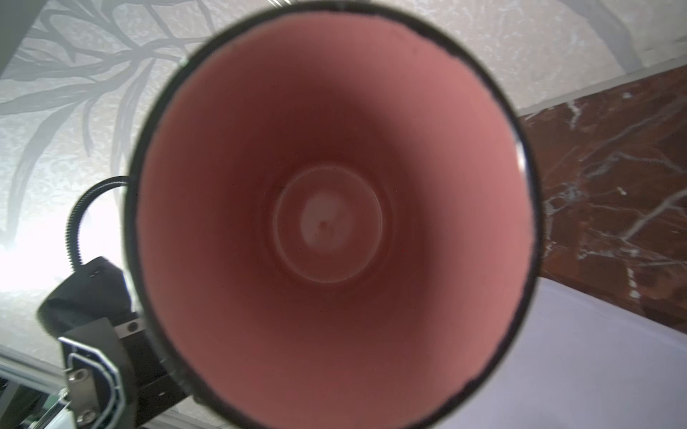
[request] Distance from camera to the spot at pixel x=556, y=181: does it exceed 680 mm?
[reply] no
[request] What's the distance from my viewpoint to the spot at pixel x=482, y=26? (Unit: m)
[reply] 0.405
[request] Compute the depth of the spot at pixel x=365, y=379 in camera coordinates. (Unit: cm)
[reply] 6.3
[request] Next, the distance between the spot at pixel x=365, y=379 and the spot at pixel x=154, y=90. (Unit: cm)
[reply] 74.5
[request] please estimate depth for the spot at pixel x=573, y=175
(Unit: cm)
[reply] 32.2
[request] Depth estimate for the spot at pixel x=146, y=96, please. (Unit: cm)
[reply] 57.2
